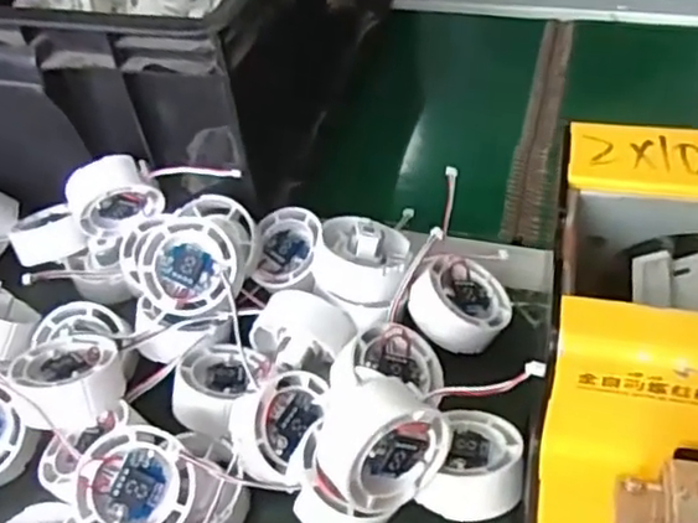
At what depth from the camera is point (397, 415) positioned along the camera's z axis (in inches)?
12.32

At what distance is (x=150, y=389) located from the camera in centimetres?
40.5

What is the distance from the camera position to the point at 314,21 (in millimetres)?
533

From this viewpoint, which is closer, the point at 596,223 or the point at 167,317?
the point at 596,223

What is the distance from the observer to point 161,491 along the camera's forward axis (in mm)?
344

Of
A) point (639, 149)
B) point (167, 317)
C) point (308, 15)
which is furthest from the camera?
point (308, 15)

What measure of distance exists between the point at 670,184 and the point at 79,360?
0.30 meters

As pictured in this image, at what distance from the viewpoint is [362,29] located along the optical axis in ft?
2.14

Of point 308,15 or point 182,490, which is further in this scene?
point 308,15

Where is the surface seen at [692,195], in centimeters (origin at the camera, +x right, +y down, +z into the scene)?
(13.8, -2.7, 30.4)

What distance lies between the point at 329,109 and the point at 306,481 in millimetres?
335

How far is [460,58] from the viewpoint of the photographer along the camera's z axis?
34.11 inches

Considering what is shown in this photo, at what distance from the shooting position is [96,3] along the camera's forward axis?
2.111 ft

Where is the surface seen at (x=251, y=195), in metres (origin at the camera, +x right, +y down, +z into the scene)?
(-0.059, -0.040, 0.456)

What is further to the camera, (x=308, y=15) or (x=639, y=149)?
(x=308, y=15)

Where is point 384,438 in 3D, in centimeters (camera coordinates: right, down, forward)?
(1.5, 7.3, 31.4)

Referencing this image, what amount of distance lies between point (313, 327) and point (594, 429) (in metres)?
0.17

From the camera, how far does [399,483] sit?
13.12 inches

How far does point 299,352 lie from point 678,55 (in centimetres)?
114.8

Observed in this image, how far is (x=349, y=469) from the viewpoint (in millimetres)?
309

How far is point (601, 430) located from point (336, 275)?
0.18 m

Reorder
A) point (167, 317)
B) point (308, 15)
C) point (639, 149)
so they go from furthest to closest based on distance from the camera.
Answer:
point (308, 15)
point (167, 317)
point (639, 149)
